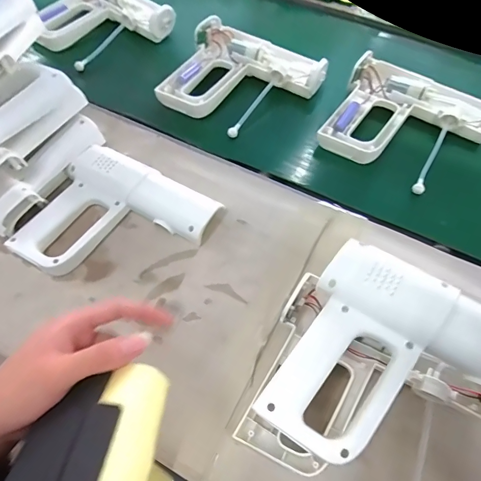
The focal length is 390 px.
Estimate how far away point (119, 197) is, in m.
0.460
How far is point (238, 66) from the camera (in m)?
0.575
